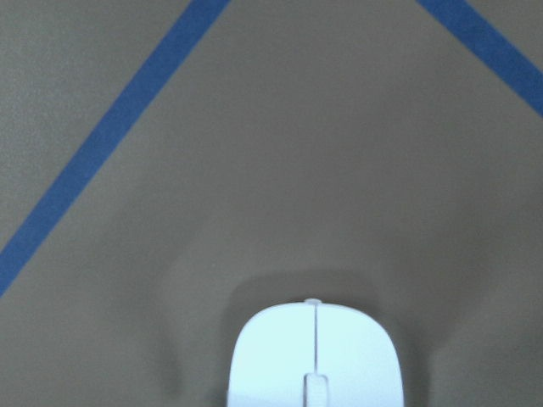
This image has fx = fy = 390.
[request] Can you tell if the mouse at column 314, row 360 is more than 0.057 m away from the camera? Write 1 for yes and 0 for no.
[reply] 1
